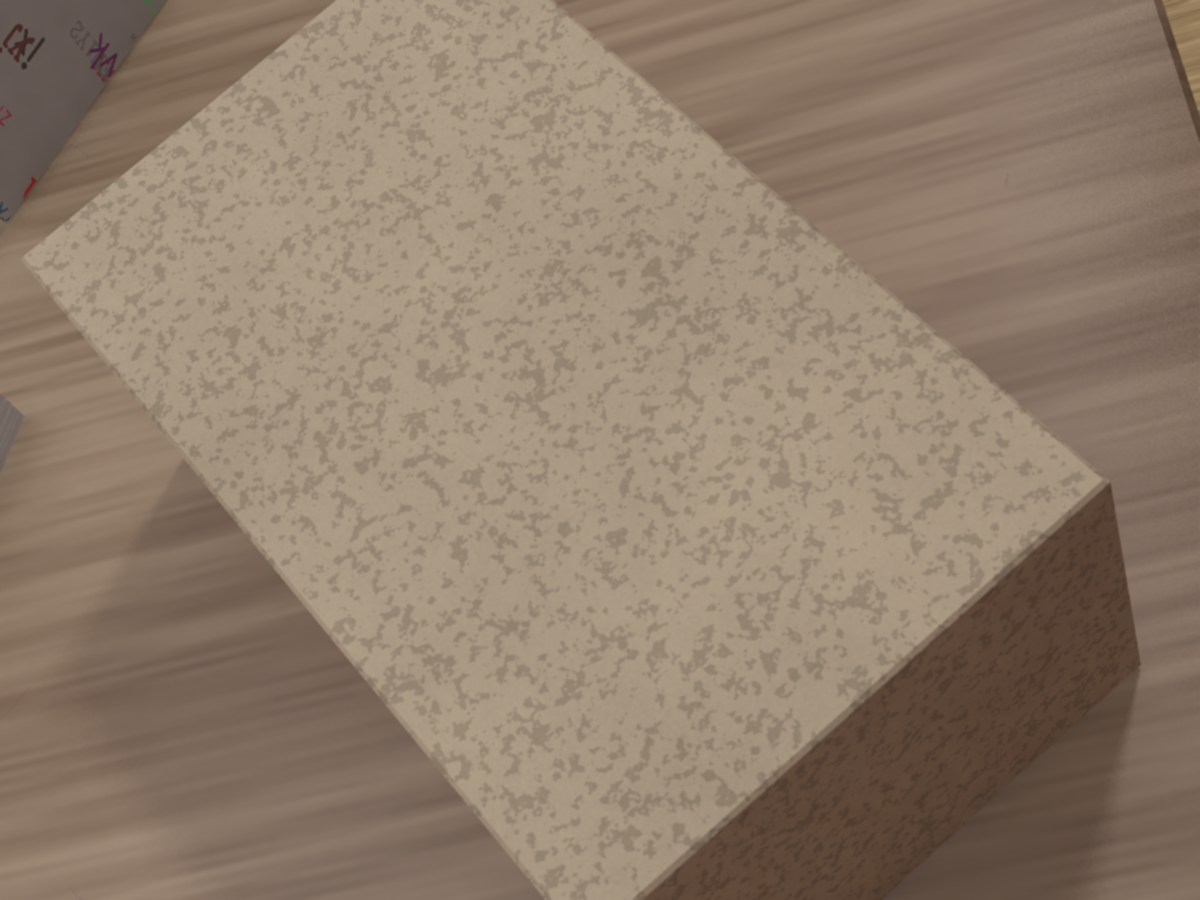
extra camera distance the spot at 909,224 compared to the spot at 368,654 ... 0.102 m
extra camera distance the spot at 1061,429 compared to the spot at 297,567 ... 0.060 m
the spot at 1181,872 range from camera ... 0.389 m
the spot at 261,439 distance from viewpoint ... 0.388 m
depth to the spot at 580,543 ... 0.361 m
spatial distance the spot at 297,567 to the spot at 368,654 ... 0.022 m
